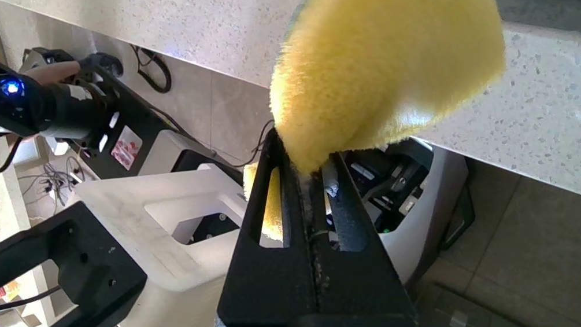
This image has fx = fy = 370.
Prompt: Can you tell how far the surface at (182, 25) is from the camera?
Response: 17.0 inches

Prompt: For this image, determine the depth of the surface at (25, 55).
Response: 88.3 inches

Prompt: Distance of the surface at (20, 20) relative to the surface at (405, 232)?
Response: 122.3 inches

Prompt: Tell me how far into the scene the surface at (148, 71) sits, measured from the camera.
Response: 77.3 inches

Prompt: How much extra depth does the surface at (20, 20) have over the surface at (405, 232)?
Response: 60.3 inches

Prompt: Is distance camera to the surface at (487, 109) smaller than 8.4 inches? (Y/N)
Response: N

